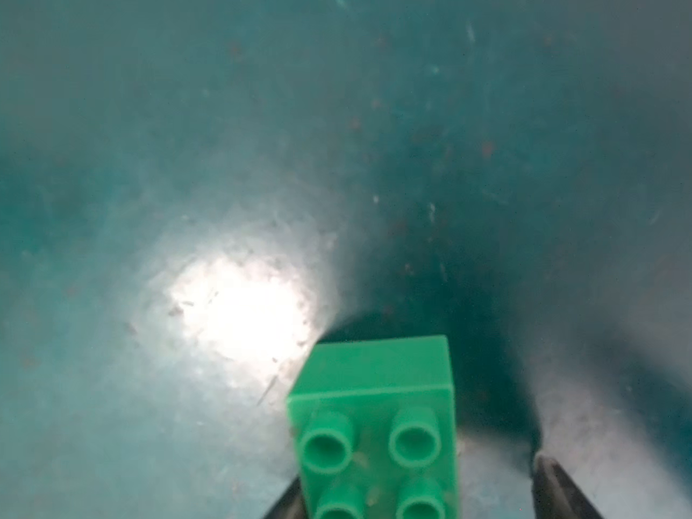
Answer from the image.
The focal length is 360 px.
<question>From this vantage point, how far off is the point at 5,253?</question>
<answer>About 3.8 inches.</answer>
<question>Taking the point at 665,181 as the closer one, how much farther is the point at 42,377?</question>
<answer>About 1.4 inches.</answer>
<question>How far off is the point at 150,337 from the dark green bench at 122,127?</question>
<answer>About 1.7 inches.</answer>
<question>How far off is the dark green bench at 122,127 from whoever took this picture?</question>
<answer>About 3.4 inches.</answer>
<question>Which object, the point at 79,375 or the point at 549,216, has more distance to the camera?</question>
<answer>The point at 79,375.</answer>
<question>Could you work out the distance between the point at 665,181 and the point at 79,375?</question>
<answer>About 5.7 inches.</answer>
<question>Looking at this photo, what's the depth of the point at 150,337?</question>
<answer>About 3.8 inches.</answer>
